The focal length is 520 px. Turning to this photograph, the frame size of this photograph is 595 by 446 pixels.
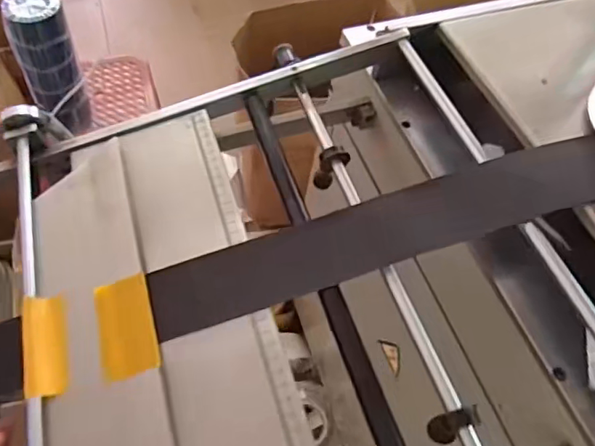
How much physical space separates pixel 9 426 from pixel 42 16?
0.756 meters

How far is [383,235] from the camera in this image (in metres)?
0.446

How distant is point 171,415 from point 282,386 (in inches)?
3.32

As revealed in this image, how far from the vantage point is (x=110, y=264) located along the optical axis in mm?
425

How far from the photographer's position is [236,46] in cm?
118.8

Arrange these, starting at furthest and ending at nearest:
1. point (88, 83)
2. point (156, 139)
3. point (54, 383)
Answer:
1. point (88, 83)
2. point (156, 139)
3. point (54, 383)

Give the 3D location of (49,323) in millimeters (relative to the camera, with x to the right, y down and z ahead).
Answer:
(-198, 81, 403)

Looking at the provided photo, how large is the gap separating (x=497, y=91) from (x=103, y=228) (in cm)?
37.9

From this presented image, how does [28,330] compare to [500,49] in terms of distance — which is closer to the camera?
[28,330]

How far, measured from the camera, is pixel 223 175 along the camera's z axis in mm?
485

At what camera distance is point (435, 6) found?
1333 millimetres

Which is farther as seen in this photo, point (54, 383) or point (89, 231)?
point (89, 231)

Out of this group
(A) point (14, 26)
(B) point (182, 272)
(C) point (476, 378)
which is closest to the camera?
(B) point (182, 272)

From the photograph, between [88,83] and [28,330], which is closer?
[28,330]

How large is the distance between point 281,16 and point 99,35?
91.3 cm

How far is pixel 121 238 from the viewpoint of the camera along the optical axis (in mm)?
439

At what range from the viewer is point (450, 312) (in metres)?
0.586

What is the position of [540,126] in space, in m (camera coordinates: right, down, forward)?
(0.209, -0.087, 0.494)

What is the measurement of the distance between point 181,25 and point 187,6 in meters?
0.146

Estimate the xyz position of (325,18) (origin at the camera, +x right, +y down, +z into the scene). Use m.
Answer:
(0.066, -0.508, 1.281)

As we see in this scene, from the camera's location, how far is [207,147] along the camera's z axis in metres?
0.495

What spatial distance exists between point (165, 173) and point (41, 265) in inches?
5.37

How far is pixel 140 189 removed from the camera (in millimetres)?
469
